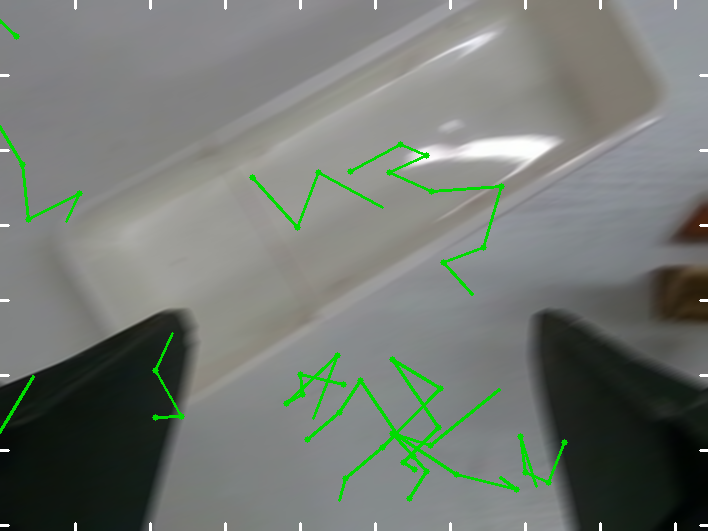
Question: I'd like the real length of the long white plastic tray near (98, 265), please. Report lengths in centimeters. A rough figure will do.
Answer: 28 centimeters

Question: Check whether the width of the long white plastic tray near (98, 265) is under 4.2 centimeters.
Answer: No

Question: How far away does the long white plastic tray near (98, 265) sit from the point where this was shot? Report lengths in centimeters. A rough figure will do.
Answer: 29 centimeters

